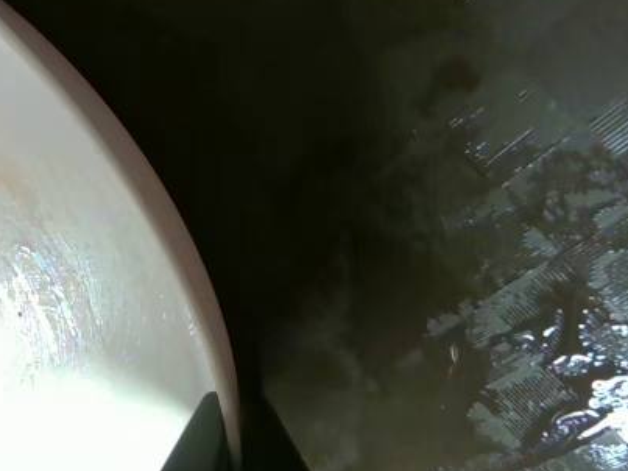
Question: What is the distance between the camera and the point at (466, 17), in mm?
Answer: approx. 70 millimeters

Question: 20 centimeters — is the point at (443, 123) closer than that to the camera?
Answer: yes

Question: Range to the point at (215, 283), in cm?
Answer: approx. 9.3 centimeters

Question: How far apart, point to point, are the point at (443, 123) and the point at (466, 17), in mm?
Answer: approx. 14 millimeters

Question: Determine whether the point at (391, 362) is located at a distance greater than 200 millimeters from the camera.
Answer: no

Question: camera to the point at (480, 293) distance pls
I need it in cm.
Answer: approx. 8.5 centimeters

